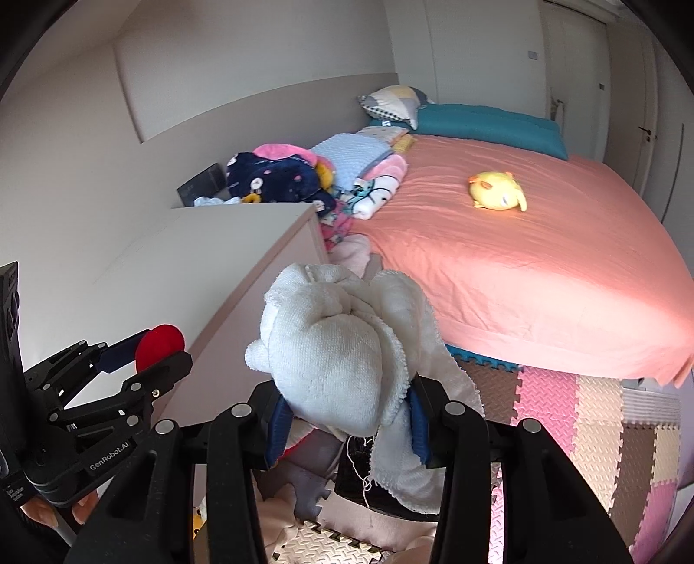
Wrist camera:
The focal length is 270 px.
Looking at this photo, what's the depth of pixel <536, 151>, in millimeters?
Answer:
Approximately 1233 millimeters.
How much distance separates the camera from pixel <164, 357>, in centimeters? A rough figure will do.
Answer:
Approximately 14 centimeters.
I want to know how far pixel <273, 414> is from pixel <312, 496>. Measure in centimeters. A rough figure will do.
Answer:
Approximately 90 centimeters.
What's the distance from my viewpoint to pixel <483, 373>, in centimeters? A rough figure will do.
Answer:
Approximately 89 centimeters.
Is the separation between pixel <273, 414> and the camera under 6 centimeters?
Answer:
No.
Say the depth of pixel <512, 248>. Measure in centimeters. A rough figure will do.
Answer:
Approximately 67 centimeters.
